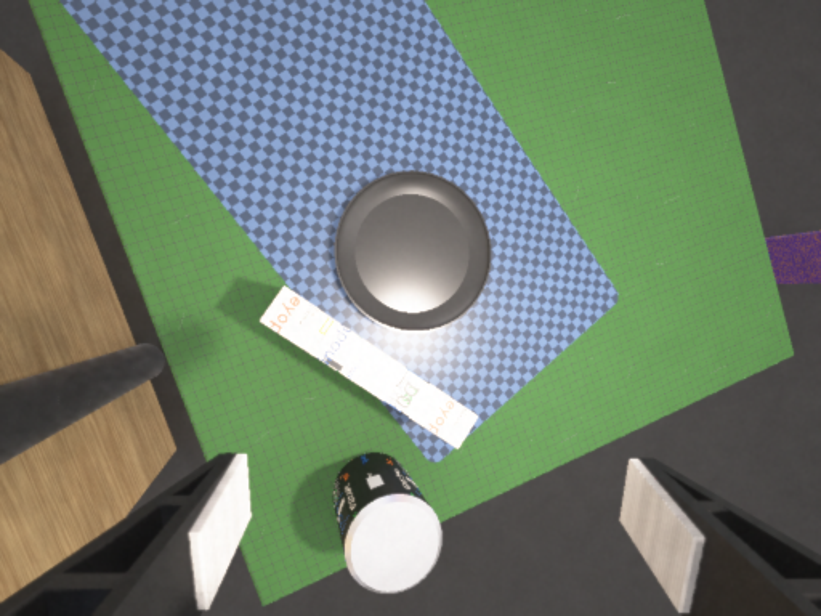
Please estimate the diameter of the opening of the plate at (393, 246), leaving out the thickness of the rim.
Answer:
roughly 0.150 meters
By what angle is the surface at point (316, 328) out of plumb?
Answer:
roughly 90 deg
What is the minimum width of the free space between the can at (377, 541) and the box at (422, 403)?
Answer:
roughly 0.046 meters
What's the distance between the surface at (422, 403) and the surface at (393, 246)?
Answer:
roughly 0.163 meters
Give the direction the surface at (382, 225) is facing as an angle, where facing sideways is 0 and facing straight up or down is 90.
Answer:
roughly 90 deg
